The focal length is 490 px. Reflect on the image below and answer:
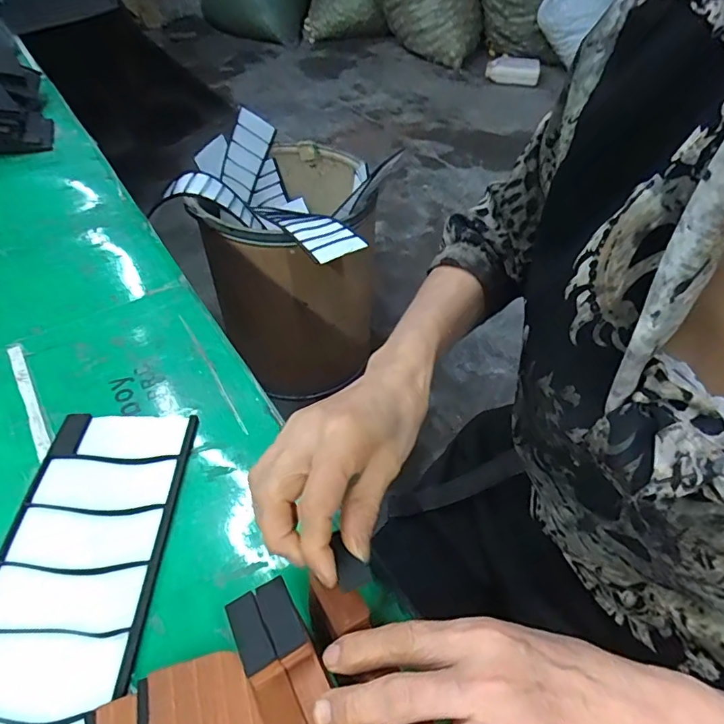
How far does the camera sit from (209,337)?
0.440m

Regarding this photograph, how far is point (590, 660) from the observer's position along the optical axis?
0.696 feet

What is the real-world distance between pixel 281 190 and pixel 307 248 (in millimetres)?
473

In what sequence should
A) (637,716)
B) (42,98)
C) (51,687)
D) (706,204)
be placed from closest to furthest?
1. (706,204)
2. (637,716)
3. (51,687)
4. (42,98)

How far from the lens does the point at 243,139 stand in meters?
1.058

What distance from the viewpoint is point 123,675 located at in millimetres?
261

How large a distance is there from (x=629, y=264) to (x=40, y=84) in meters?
0.931

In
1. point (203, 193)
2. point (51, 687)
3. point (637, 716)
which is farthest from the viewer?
point (203, 193)

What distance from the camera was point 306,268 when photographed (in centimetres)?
95.2

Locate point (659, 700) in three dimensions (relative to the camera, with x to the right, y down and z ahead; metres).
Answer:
(0.123, 0.140, 0.201)

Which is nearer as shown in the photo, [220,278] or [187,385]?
[187,385]

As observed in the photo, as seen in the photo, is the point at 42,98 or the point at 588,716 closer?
the point at 588,716

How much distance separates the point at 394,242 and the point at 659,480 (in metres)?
1.625

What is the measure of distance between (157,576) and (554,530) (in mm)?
247

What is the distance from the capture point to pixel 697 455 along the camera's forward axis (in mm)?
183

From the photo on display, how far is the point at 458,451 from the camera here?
1.592 ft

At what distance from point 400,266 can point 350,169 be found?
22.39 inches

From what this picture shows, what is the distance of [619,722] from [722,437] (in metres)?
0.121

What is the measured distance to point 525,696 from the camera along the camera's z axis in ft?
0.627

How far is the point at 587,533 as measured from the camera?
26.7cm

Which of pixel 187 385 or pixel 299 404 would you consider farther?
pixel 299 404

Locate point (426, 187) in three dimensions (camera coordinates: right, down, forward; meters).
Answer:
(0.273, -0.740, 2.064)

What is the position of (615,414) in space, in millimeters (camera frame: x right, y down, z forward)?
(109, 23, 208)
